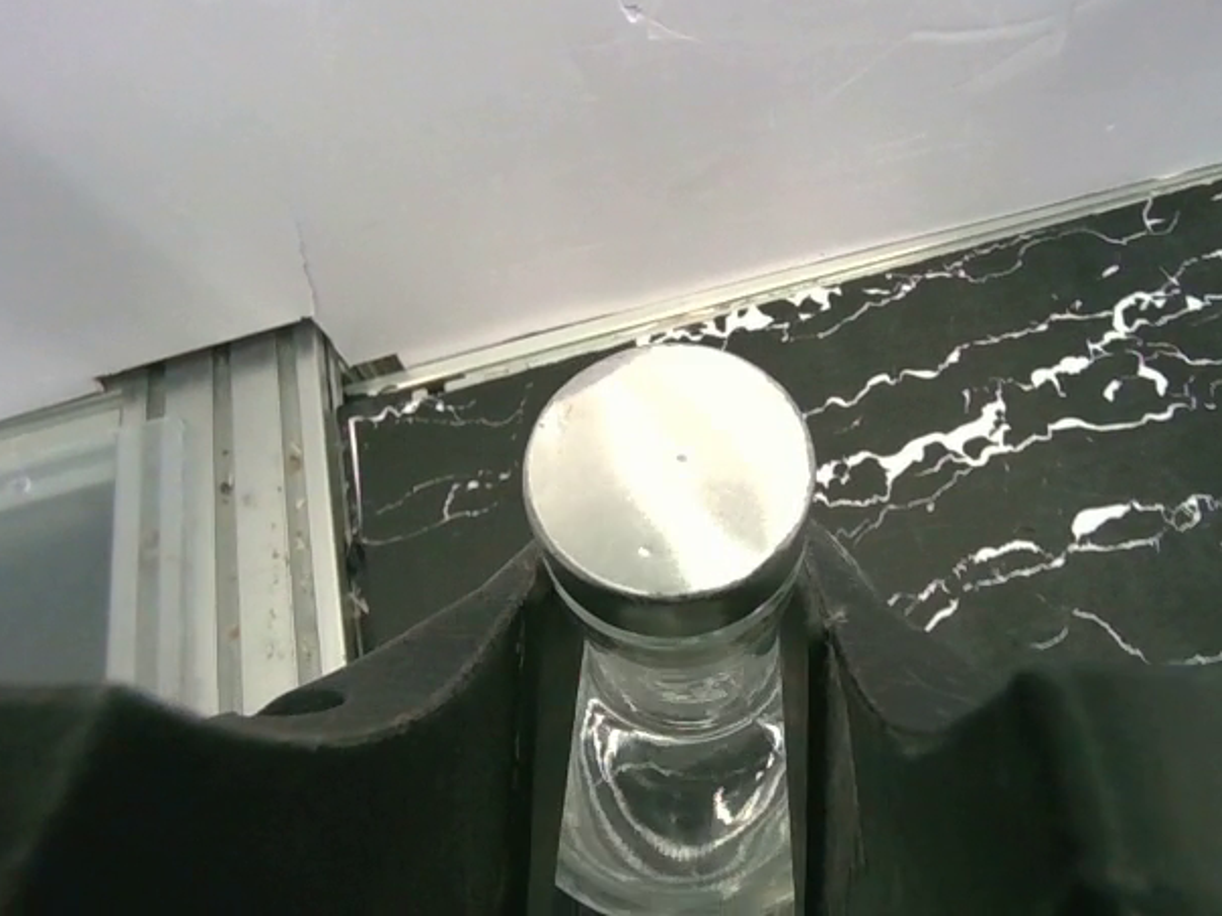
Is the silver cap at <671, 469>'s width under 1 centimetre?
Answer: no
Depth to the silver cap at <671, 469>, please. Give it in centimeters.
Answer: roughly 10 centimetres
